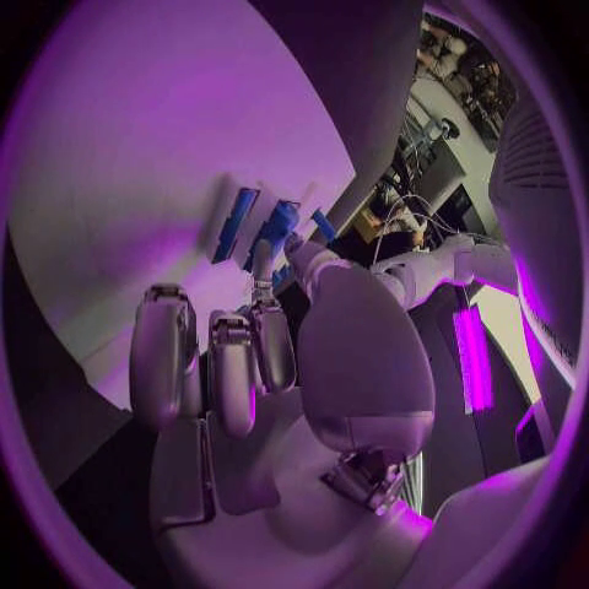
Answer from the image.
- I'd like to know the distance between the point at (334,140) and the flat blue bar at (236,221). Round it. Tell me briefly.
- Straight line: 12 cm.
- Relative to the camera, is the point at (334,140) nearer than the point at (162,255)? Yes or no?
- No.
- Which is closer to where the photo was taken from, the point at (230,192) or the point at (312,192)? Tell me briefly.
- The point at (230,192) sits closer.
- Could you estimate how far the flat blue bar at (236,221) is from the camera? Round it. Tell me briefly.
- 10 cm or so.
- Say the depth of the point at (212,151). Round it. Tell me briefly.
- Approximately 7 cm.
